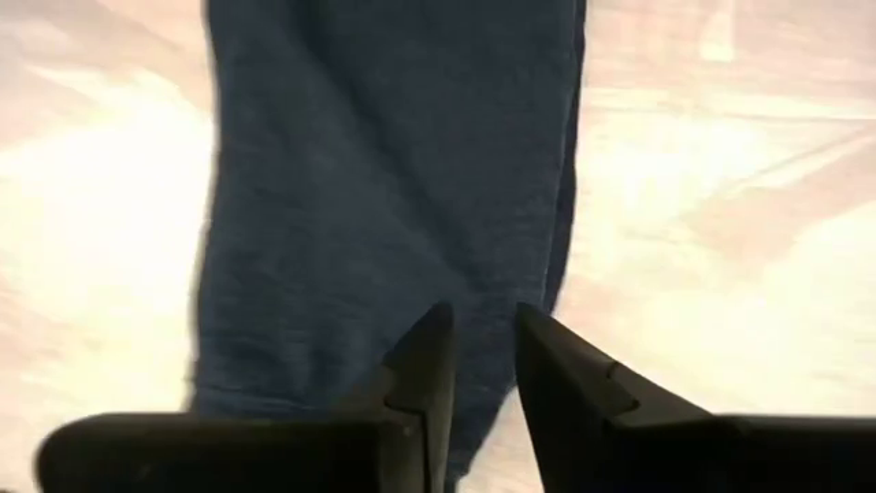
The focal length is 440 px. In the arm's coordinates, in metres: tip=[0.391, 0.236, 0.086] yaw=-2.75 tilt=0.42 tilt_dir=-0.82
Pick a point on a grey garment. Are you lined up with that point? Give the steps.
Grey garment: at (400, 100)
Where the gripper would land: (497, 297)
Offset right in the picture ≈ -0.044 m
Offset up in the picture ≈ 0.088 m
Picture right, in the arm's axes = (cos(yaw), sin(yaw)) = (cos(-2.75), sin(-2.75)) = (-0.924, -0.382)
Picture up, in the arm's axes = (-sin(yaw), cos(yaw)) = (0.382, -0.924)
Move = offset right × picture right + offset up × picture up = -0.044 × (-0.924, -0.382) + 0.088 × (0.382, -0.924) = (0.074, -0.065) m
Goal = tip + move = (0.391, 0.236) + (0.074, -0.065) = (0.465, 0.171) m
Distance to move = √(0.074² + (-0.065)²) = 0.098 m
Lined up (within 0.02 m)? 0.098 ≥ 0.02, so no
